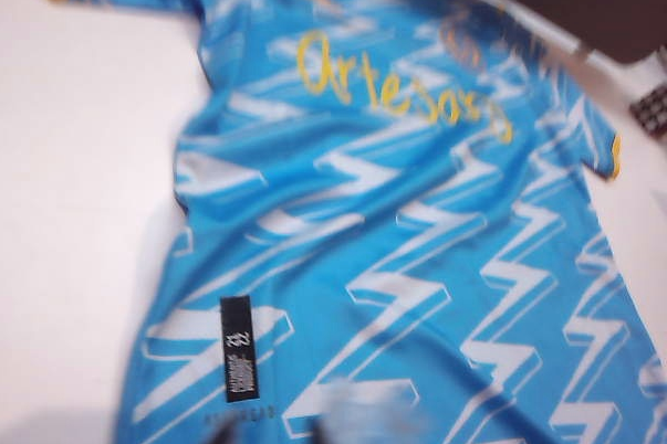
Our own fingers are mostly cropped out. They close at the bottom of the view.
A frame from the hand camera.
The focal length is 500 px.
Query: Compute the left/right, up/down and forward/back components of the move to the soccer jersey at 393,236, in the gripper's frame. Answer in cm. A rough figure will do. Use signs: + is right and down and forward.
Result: (6, 10, 25)
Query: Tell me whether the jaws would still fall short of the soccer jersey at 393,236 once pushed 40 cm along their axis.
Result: no
